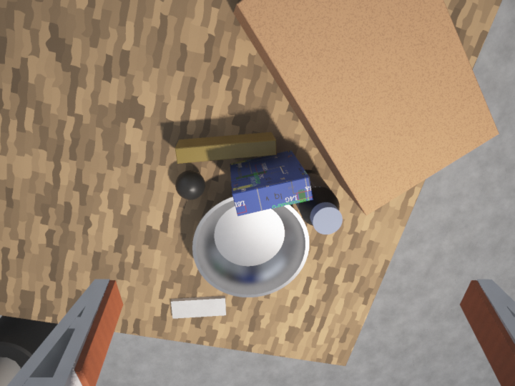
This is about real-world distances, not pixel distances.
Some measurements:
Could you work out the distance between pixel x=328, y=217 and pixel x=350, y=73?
13.8 centimetres
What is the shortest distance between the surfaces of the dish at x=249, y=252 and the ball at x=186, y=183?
1.8 centimetres
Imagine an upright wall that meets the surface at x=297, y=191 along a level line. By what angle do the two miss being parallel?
90°
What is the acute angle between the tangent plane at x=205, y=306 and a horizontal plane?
0°
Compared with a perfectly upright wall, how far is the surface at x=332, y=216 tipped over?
90°
